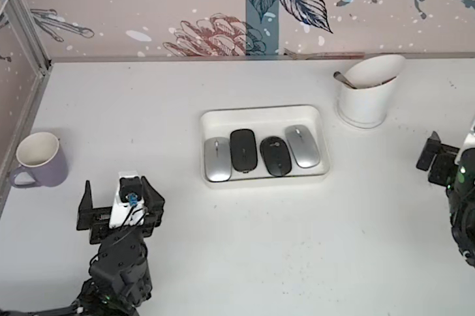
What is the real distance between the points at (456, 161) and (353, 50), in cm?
53.6
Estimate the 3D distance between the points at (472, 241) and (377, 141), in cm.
44.7
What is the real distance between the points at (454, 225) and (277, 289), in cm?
33.9
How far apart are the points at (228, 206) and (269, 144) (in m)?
0.16
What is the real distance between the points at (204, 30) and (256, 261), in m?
0.60
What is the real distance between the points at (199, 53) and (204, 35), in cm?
5.7
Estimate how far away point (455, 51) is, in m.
1.26
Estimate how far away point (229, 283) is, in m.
0.86
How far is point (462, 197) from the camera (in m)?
0.68
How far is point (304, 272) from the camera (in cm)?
87.3
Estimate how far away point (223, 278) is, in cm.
87.1
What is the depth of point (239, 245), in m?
0.90
